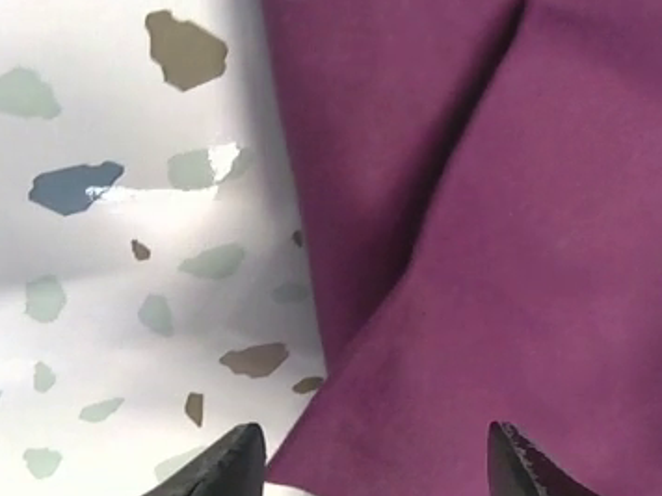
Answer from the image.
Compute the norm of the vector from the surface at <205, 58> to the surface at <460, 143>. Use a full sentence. The real-world distance between the surface at <205, 58> and the surface at <460, 143> is approximately 0.061 metres.
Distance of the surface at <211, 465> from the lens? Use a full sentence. The distance from the camera to the surface at <211, 465> is 0.117 metres.
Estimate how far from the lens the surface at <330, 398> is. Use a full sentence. The camera is separated from the surface at <330, 398> by 0.185 metres.
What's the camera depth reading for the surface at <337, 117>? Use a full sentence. From the look of it, the surface at <337, 117> is 0.164 metres from the camera.
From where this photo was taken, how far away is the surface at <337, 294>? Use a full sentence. The surface at <337, 294> lies at roughly 0.186 metres from the camera.
